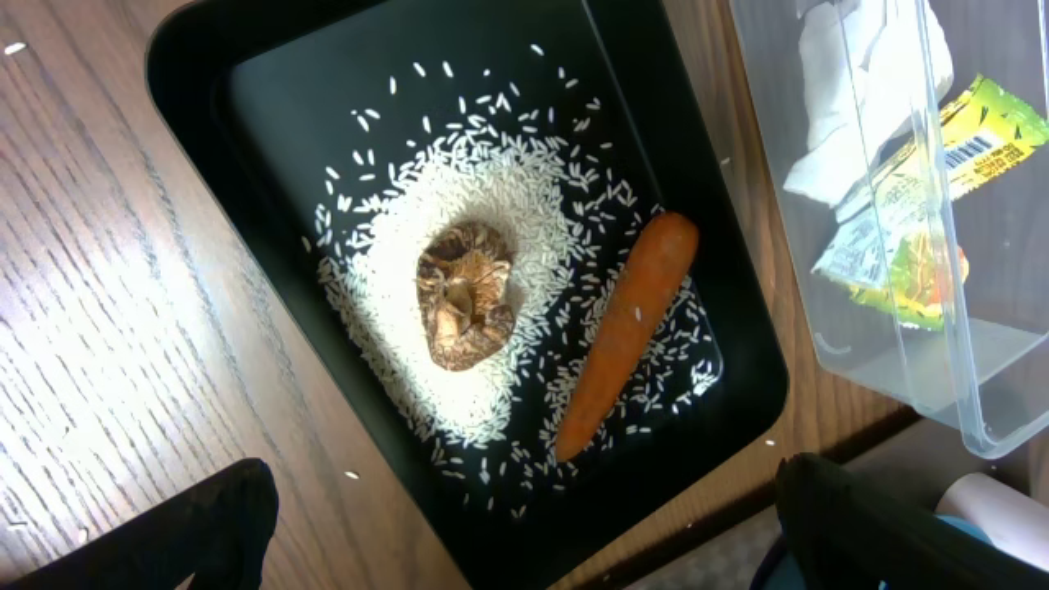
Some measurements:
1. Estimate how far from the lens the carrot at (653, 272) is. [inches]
9.9 inches from the camera.
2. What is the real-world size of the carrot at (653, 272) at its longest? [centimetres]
Looks like 13.4 centimetres.
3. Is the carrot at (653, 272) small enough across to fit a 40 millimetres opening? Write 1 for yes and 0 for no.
1
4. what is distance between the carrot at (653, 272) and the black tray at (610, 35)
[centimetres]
They're about 11.2 centimetres apart.
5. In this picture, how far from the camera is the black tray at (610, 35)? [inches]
Approximately 9.6 inches.
